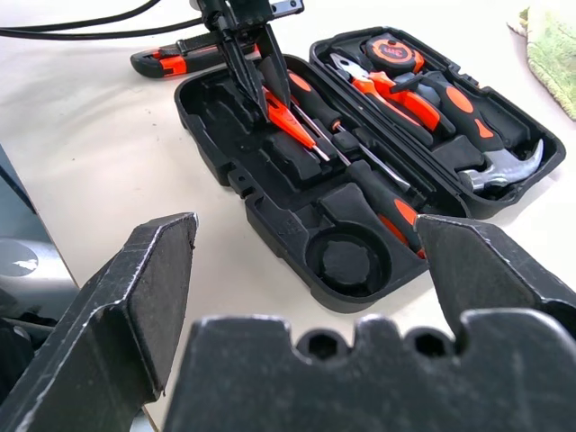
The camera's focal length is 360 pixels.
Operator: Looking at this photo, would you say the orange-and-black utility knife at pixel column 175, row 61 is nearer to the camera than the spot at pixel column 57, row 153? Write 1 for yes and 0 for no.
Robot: 0
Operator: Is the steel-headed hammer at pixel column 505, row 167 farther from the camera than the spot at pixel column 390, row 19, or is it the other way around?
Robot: the spot at pixel column 390, row 19
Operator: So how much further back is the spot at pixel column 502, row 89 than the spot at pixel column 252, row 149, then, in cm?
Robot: around 8.2 centimeters
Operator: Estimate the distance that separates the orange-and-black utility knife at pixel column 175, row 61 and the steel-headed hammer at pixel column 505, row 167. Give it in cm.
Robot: around 31.4 centimeters
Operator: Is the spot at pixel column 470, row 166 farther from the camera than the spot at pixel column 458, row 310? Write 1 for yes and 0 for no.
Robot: 1
